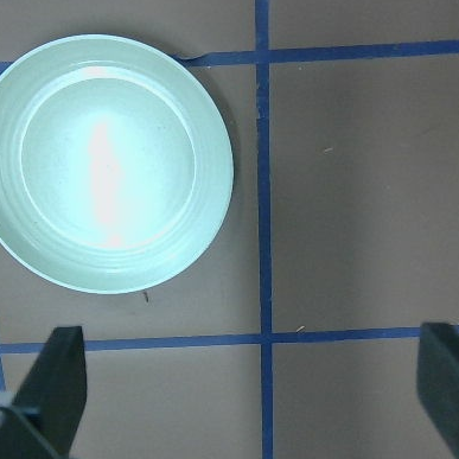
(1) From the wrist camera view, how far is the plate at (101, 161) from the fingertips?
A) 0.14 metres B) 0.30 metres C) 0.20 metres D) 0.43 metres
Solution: B)
